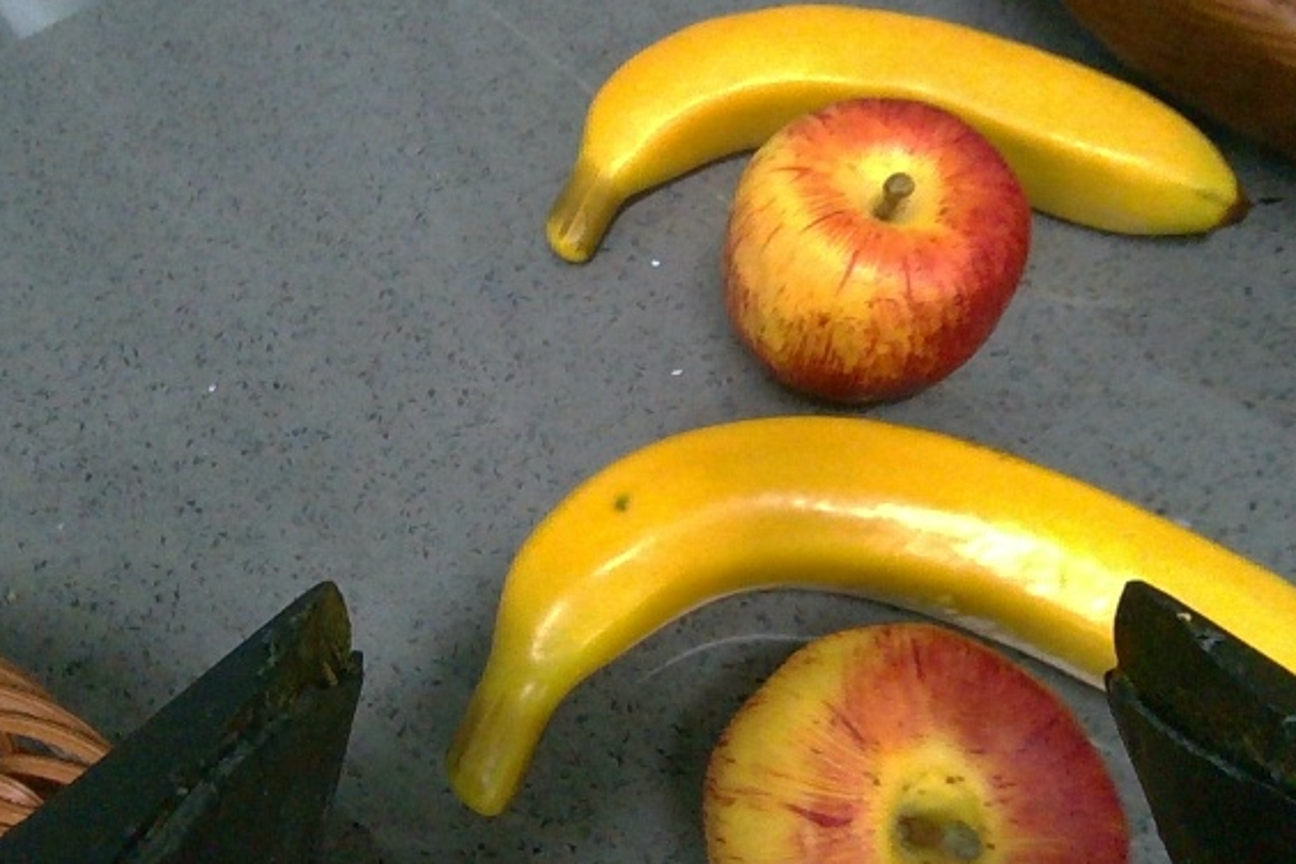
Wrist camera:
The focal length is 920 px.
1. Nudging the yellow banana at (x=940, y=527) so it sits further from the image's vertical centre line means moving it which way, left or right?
right
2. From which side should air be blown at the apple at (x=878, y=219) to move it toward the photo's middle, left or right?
right
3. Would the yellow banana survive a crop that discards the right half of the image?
no
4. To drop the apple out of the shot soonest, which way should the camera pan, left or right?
left
